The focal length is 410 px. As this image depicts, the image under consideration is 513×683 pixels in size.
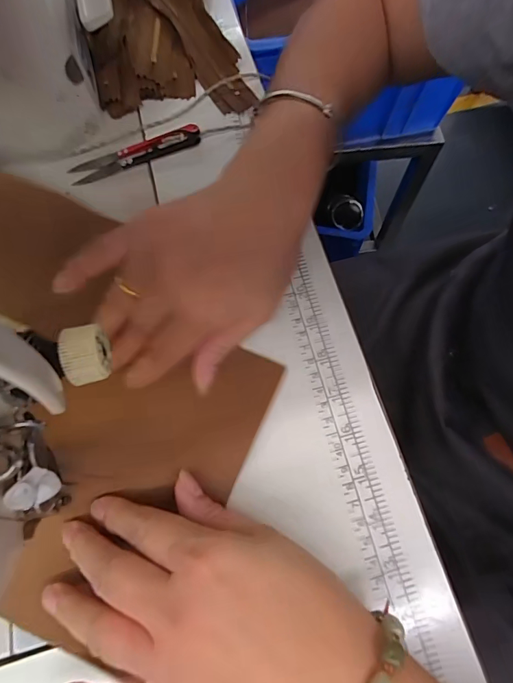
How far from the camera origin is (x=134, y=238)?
219 mm

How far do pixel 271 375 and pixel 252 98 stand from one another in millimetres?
252

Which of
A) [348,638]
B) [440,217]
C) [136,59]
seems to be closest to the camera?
[348,638]

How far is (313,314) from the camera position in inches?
11.27

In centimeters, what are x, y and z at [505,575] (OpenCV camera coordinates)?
(21.0, 19.7, 34.5)

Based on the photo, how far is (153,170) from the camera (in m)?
0.33

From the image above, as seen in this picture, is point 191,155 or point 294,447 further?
point 191,155

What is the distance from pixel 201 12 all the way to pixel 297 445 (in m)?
0.39

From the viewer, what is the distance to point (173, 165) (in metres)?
0.33

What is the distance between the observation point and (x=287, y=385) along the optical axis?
0.27 m

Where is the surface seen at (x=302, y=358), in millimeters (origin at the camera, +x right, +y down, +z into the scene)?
(32, 11, 276)

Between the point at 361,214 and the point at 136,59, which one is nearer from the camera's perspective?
the point at 136,59

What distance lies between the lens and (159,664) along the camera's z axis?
17.6 centimetres

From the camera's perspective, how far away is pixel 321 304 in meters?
0.29

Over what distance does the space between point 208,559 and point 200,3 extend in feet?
1.47

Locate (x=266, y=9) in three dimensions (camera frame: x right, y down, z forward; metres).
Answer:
(0.020, -0.613, 0.729)

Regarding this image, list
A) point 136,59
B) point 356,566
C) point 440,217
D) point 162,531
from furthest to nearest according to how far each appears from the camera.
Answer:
point 440,217, point 136,59, point 356,566, point 162,531

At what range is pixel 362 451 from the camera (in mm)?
255

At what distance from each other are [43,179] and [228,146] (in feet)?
0.49

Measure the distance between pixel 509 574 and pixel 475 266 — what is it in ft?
0.93

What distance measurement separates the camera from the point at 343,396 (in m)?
0.27

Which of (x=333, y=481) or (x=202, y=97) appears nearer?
(x=333, y=481)

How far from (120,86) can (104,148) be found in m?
0.05
